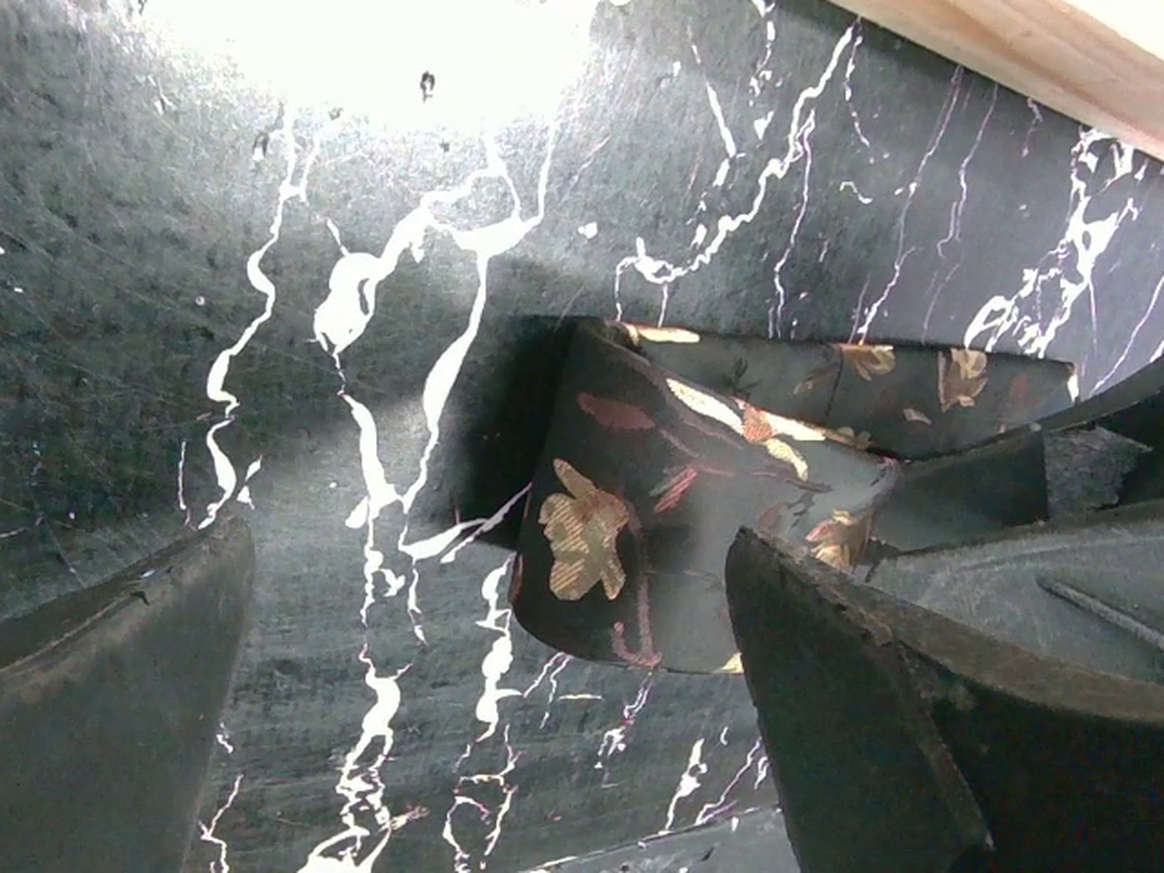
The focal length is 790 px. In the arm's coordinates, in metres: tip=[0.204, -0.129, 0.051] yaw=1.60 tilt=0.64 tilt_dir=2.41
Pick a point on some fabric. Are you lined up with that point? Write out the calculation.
Fabric: pixel (721, 435)
Going straight down, the gripper lands at: (413, 457)
Gap right in the picture ~ 0.046 m
Gap up in the picture ~ 0.015 m
Picture right, in the arm's axes = (cos(yaw), sin(yaw)) = (cos(1.60), sin(1.60)) = (-0.029, 1.000)
Picture up, in the arm's axes = (-sin(yaw), cos(yaw)) = (-1.000, -0.029)
Move = gap right * picture right + gap up * picture up = 0.046 * (-0.029, 1.000) + 0.015 * (-1.000, -0.029) = (-0.016, 0.046) m
Goal = tip + move = (0.204, -0.129) + (-0.016, 0.046) = (0.188, -0.083) m
Length of the move = sqrt((-0.016)**2 + 0.046**2) = 0.049 m
Lined up (within 0.02 m)? 0.049 >= 0.02, so no
